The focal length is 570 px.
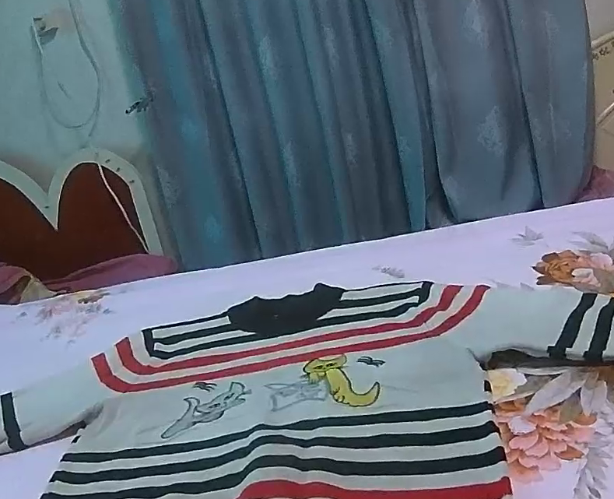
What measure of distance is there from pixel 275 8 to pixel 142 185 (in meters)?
0.774

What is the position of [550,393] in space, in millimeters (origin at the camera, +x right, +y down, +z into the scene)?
(228, 125, 493)

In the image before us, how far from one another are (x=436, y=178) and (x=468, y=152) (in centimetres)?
14.0

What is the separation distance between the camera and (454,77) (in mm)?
1754

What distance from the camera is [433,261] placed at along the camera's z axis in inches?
32.78

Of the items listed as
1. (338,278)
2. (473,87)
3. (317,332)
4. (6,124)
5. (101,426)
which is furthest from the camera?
(6,124)

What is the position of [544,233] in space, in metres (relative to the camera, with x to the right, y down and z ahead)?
(0.366, -0.037, 0.851)

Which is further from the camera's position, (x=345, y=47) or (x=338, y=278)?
(x=345, y=47)

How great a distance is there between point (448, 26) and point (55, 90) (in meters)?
1.380

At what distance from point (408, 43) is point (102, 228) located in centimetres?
124.7

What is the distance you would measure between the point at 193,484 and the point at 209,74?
1627 mm

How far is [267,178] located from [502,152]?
2.552 ft

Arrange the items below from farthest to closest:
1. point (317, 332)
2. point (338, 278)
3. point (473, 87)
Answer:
point (473, 87)
point (338, 278)
point (317, 332)

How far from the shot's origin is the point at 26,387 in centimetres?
71.0

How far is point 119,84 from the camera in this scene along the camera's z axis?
6.412 feet

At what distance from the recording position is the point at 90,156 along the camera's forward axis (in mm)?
1999

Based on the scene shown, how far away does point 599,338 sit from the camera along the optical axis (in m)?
0.543

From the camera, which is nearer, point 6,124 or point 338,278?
point 338,278

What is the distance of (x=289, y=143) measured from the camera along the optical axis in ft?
6.239

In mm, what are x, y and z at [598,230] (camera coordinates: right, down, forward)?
(447, -48, 820)

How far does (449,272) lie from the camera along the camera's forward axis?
79.2cm

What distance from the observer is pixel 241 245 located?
6.584 feet
